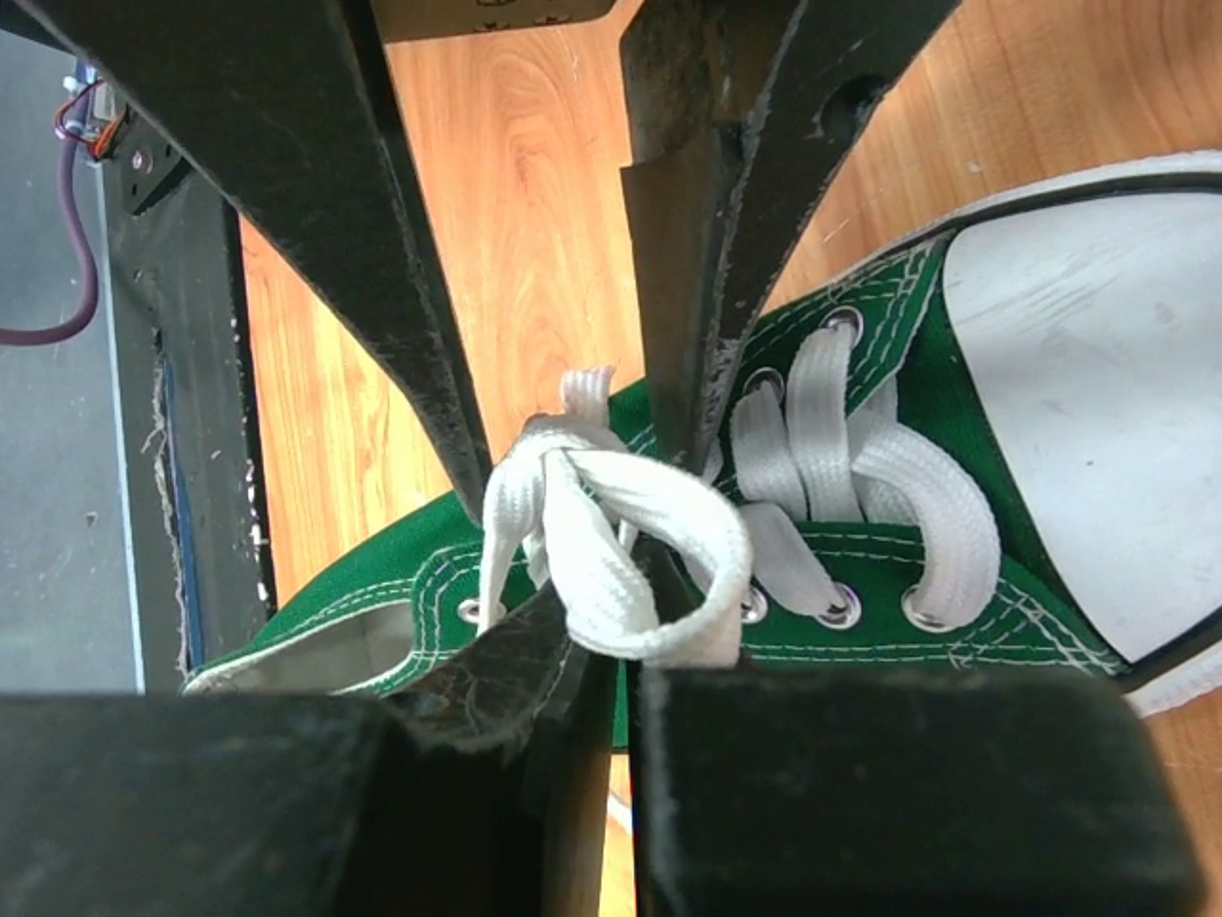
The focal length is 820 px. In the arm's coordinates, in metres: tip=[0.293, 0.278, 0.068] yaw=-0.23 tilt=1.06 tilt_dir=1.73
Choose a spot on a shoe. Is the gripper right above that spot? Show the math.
Shoe: pixel (1100, 430)
Going straight down, the gripper lands at: (768, 541)
Gap right in the image ≈ 0.077 m
Gap up in the image ≈ 0.019 m
Image right, in the arm's axes = (cos(yaw), sin(yaw)) = (cos(-0.23), sin(-0.23)) = (0.974, -0.228)
Image up, in the arm's axes = (-sin(yaw), cos(yaw)) = (0.228, 0.974)
Move = gap right × image right + gap up × image up = 0.077 × (0.974, -0.228) + 0.019 × (0.228, 0.974) = (0.079, 0.001) m
New position = tip + move = (0.293, 0.278) + (0.079, 0.001) = (0.372, 0.279) m
Length of the move = √(0.079² + 0.001²) = 0.079 m
Lined up (within 0.02 m)? 0.079 ≥ 0.02, so no
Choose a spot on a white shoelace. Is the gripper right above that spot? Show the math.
White shoelace: pixel (829, 467)
Going straight down, the gripper lands at: (768, 541)
Gap right in the image ≈ 0.038 m
Gap up in the image ≈ 0.015 m
Image right, in the arm's axes = (cos(yaw), sin(yaw)) = (cos(-0.23), sin(-0.23)) = (0.974, -0.228)
Image up, in the arm's axes = (-sin(yaw), cos(yaw)) = (0.228, 0.974)
Move = gap right × image right + gap up × image up = 0.038 × (0.974, -0.228) + 0.015 × (0.228, 0.974) = (0.040, 0.006) m
New position = tip + move = (0.293, 0.278) + (0.040, 0.006) = (0.333, 0.284) m
Length of the move = √(0.040² + 0.006²) = 0.040 m
Lined up (within 0.02 m)? 0.040 ≥ 0.02, so no
